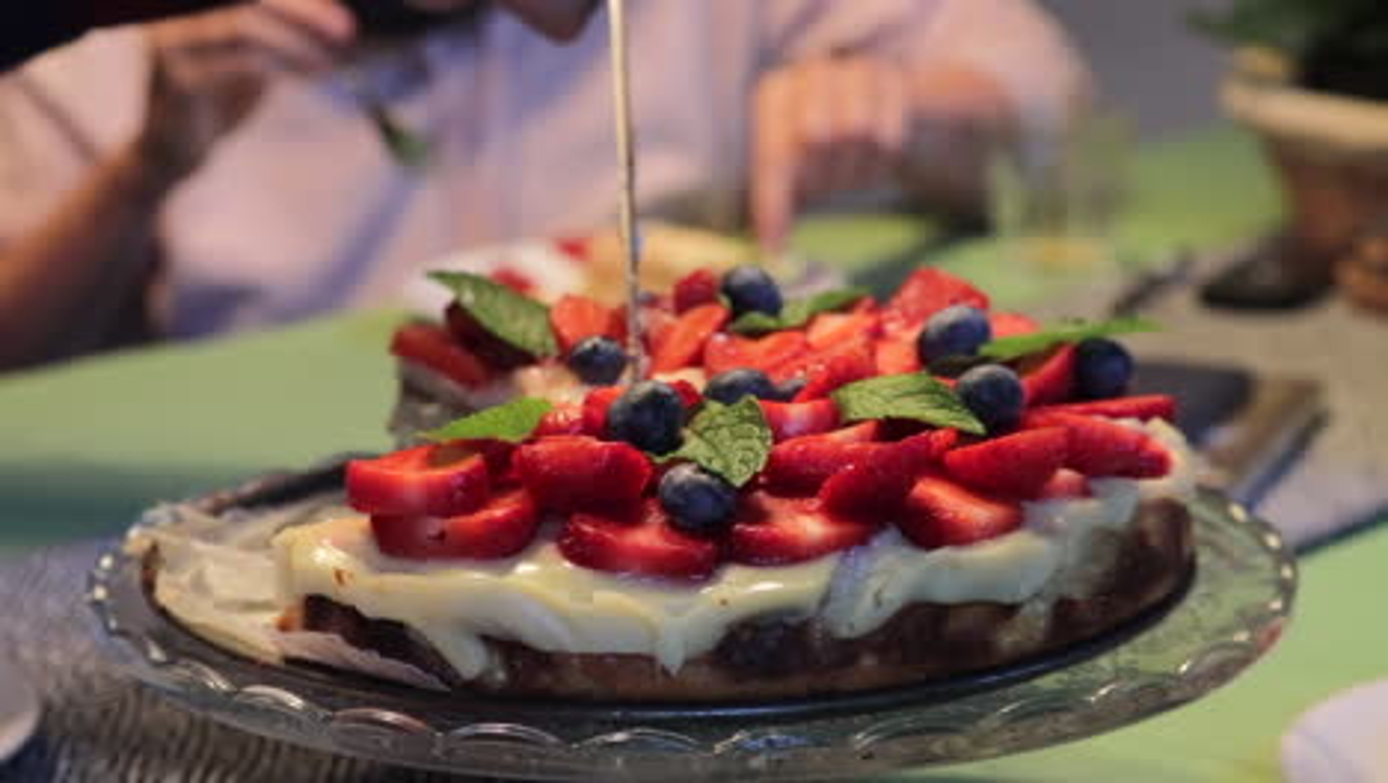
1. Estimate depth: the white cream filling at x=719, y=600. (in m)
0.699 metres
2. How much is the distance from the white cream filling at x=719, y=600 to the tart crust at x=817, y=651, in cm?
2.7 centimetres
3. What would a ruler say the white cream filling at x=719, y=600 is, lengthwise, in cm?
19.7 centimetres
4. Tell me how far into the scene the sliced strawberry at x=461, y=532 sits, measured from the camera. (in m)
0.709 metres
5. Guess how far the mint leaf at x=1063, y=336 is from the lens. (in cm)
79.5 centimetres
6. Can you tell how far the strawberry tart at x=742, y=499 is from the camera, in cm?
72.1 centimetres
